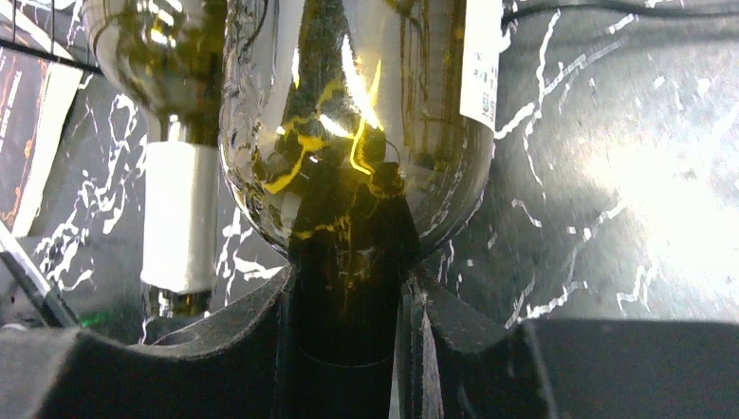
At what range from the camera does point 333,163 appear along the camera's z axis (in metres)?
0.094

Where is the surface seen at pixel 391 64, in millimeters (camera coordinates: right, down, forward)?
(5, -32, 90)

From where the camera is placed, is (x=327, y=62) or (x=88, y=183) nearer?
(x=327, y=62)

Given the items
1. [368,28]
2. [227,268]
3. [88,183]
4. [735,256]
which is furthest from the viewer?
[88,183]

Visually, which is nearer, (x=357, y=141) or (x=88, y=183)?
(x=357, y=141)

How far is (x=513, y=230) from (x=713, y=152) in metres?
0.068

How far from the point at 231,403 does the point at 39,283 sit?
33.6cm

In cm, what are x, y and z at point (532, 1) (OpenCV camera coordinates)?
(6.3, -8.0, 15.6)

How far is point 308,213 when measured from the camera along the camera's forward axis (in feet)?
0.329

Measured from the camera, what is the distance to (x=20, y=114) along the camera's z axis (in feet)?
0.988

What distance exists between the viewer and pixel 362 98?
0.301 ft

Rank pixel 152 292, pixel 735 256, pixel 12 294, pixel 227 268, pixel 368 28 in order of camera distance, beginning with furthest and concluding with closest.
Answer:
pixel 12 294
pixel 227 268
pixel 152 292
pixel 735 256
pixel 368 28

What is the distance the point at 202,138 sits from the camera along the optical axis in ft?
0.533

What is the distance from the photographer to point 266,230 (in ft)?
0.367

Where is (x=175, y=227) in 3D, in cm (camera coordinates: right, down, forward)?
(-7.5, 0.7, 16.0)

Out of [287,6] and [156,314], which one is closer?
[287,6]

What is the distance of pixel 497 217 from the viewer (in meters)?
0.162

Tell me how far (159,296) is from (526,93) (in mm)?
161

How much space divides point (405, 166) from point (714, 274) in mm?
115

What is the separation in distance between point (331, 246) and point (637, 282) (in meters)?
0.111

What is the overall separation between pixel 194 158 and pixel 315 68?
0.089 meters

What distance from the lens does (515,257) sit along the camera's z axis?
0.159 metres

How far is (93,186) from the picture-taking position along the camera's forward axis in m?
0.284
